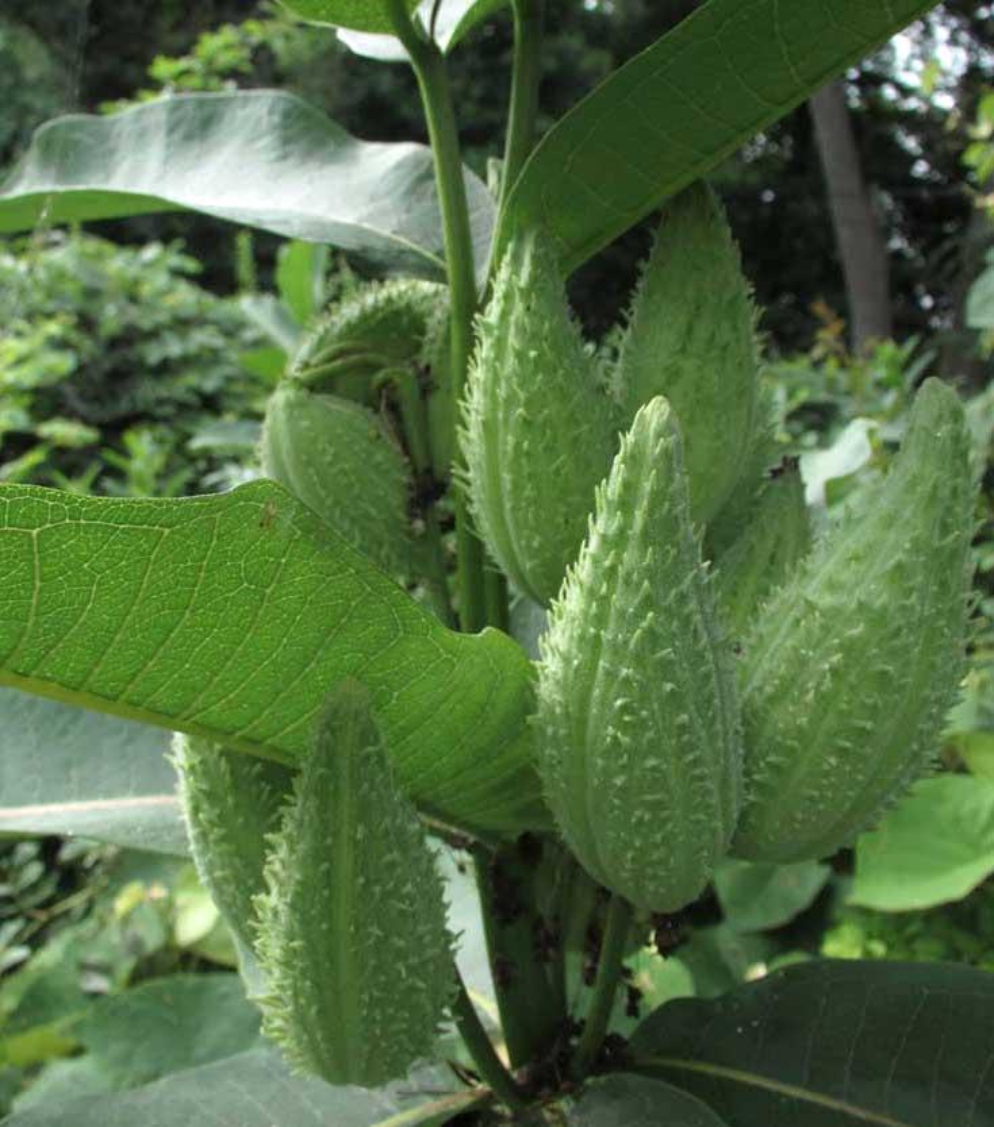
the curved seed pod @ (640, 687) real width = 38 millimeters
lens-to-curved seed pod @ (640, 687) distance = 351 millimeters
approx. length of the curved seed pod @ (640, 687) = 95 millimeters
